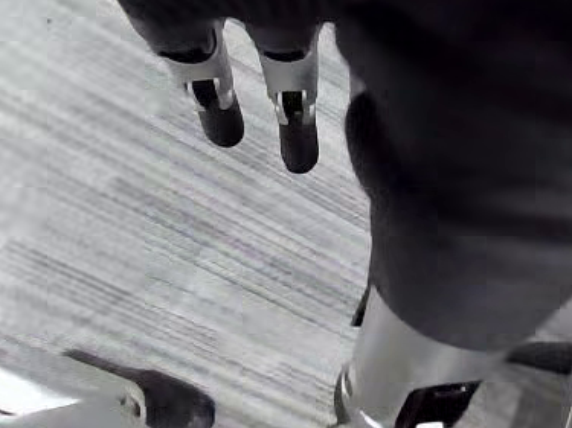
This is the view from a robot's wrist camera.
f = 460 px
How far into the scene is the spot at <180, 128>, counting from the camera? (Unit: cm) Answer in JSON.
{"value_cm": 60.6}
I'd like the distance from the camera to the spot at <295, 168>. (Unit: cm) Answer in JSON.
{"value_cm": 21.9}
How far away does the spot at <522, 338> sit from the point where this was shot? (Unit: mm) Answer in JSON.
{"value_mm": 83}
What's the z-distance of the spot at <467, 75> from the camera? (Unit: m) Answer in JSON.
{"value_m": 0.054}
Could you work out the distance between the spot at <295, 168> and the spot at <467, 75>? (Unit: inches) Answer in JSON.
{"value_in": 6.6}
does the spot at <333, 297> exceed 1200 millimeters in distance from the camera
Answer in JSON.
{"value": false}
